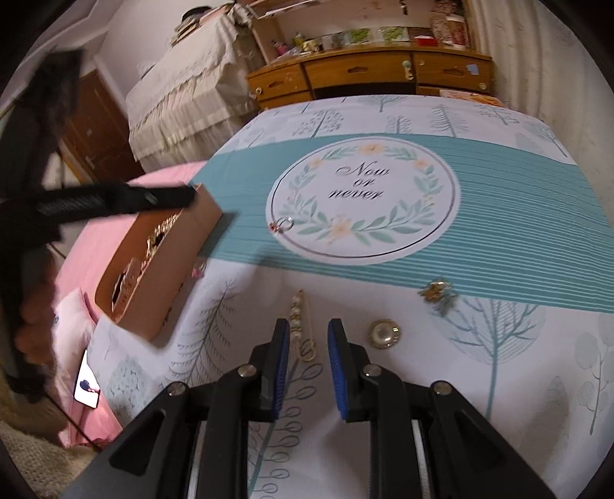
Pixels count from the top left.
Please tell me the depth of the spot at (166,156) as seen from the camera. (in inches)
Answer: 59.6 in.
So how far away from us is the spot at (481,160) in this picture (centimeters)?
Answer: 19.7 cm.
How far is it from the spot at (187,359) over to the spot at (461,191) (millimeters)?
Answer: 293 mm.
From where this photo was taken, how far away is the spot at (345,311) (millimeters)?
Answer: 156 mm.
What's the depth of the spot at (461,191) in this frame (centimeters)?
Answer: 18.2 cm.
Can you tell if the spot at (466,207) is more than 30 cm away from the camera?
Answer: No.
